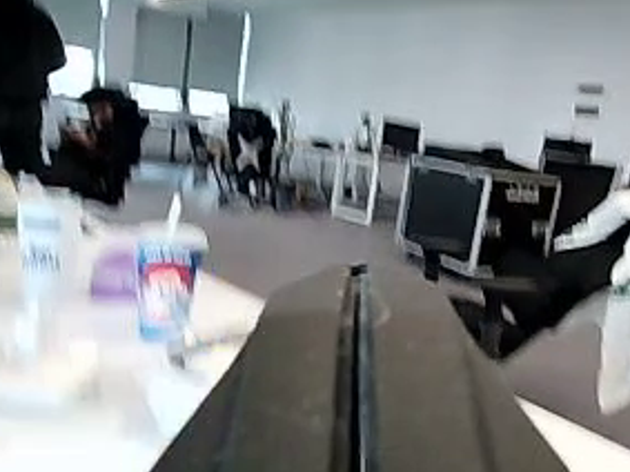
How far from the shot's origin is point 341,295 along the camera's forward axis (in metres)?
0.083

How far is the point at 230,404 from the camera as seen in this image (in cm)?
6.9

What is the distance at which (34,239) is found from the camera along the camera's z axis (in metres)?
1.000

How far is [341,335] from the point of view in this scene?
0.075m

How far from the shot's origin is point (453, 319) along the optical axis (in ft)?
0.253

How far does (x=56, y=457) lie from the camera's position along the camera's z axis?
620mm

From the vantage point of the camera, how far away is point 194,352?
765mm

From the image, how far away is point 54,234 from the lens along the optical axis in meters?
1.000

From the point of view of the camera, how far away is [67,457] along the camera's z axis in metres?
0.622
